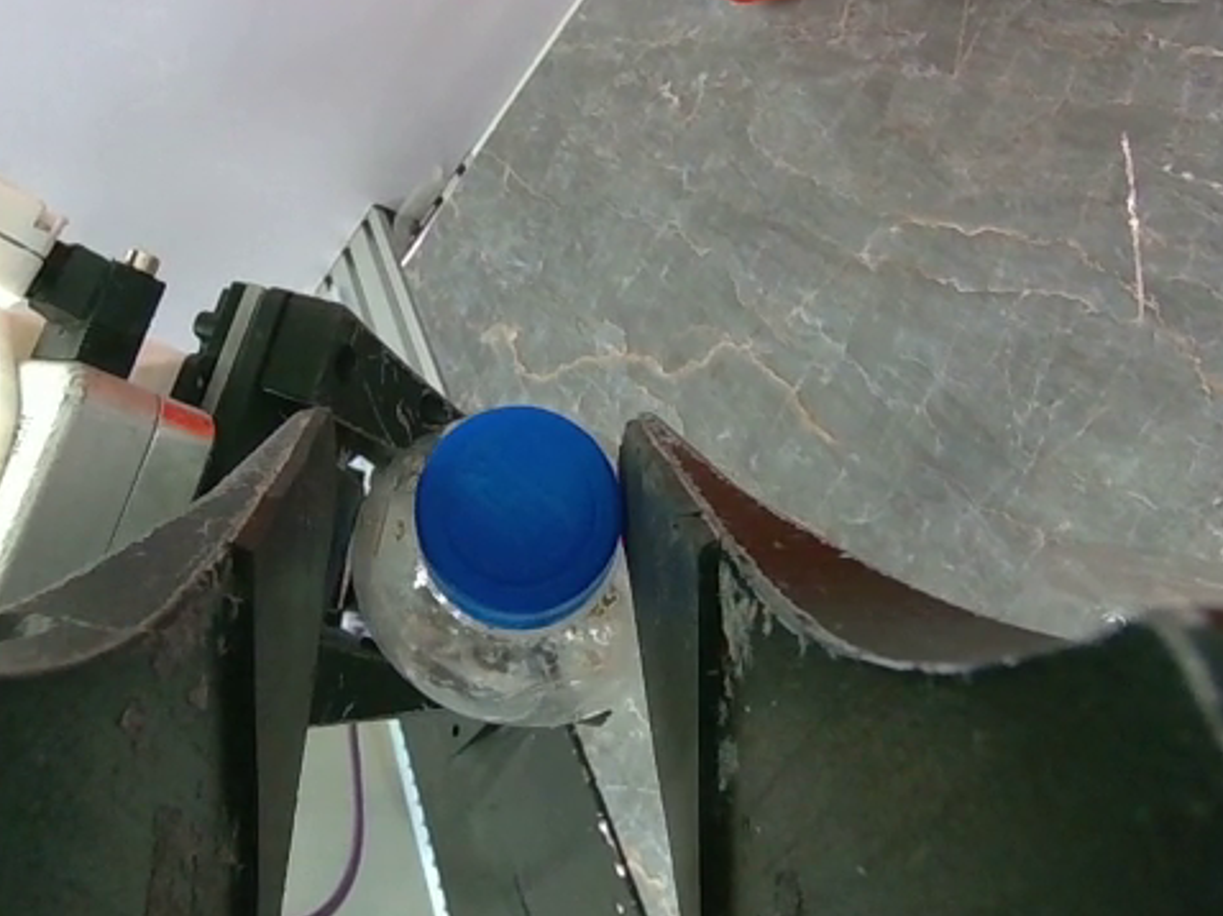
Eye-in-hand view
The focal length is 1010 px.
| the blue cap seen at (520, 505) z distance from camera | 14.1 centimeters |
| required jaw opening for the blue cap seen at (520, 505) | 3.0 centimeters |
